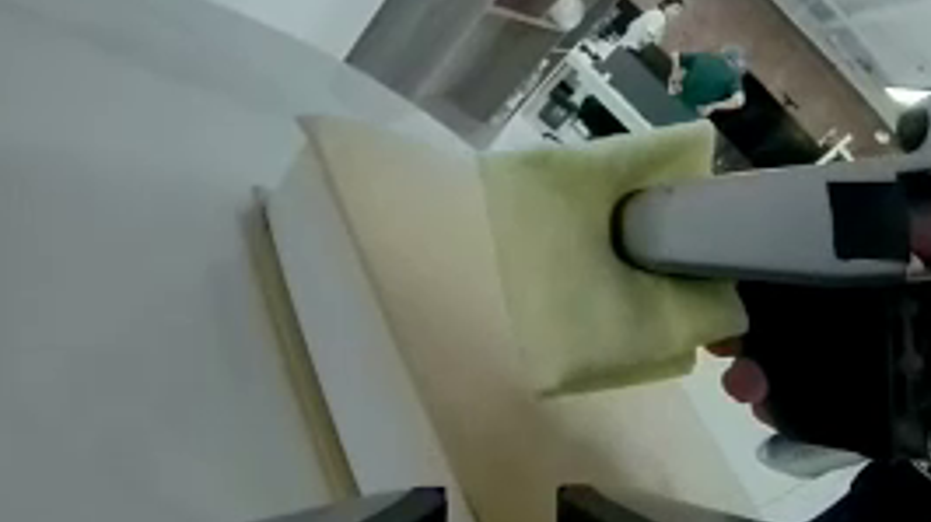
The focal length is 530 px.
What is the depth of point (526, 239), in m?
0.154
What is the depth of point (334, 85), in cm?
29.4
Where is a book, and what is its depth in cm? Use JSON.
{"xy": [407, 261], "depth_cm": 15.9}
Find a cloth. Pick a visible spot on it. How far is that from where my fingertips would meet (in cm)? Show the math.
Where the fingertips would meet: at (526, 474), depth ≈ 11.0 cm
Cloth: at (589, 261), depth ≈ 15.3 cm
Ahead = object depth - fingertip depth = 15.3 - 11.0 = 4.3 cm
Right of the fingertips ≈ 2.1 cm
Down from the fingertips ≈ -4.5 cm
Total distance = sqrt(ahead^2 + right^2 + down^2) = sqrt(4.3^2 + 2.1^2 + (-4.5)^2) = 6.6 cm
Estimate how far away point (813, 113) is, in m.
3.931
